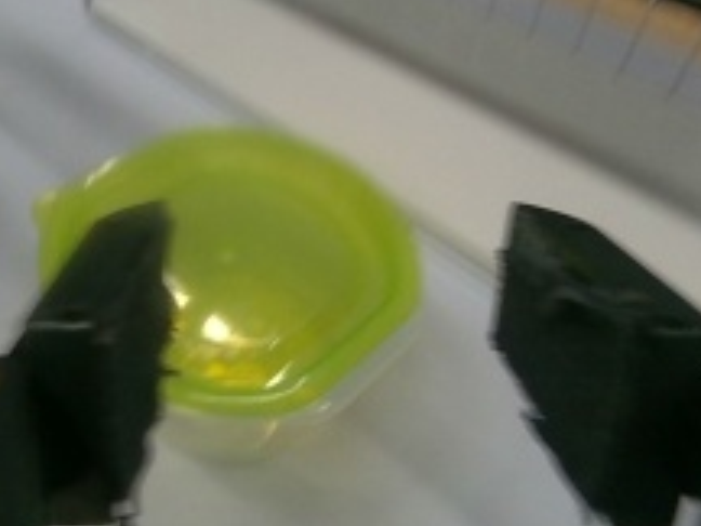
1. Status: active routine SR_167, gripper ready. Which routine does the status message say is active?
The active routine is SR_167.
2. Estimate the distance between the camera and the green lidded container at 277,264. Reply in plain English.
Looking through the camera, the green lidded container at 277,264 is about 207 millimetres away.
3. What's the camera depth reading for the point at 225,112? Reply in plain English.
The camera is separated from the point at 225,112 by 333 millimetres.
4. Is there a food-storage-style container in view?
Yes, a food-storage-style container is in view.
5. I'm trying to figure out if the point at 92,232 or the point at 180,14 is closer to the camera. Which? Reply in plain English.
Comparing how far the point at 92,232 and the point at 180,14 are from the camera, the nearer is the point at 92,232.
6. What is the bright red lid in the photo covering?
The lid is green, not red; it covers a clear container.
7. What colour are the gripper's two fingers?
Black.
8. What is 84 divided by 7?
12.
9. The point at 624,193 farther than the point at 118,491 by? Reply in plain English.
How much farther the point at 624,193 is than the point at 118,491 from the camera: 234 millimetres.
